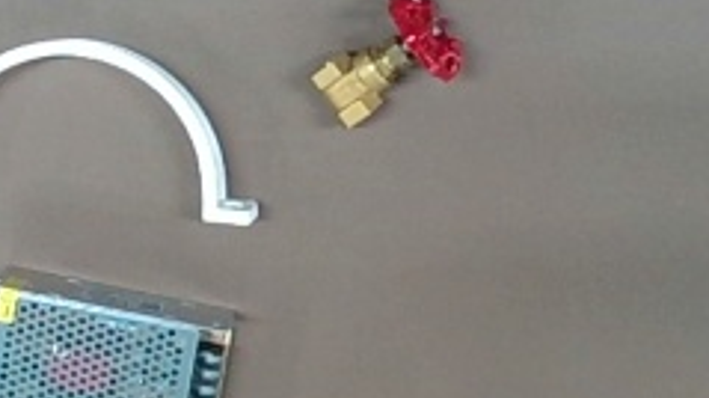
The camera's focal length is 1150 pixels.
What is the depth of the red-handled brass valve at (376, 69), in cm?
58.3
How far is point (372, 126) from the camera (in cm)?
61.8
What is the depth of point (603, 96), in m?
0.61
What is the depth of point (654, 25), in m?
0.60
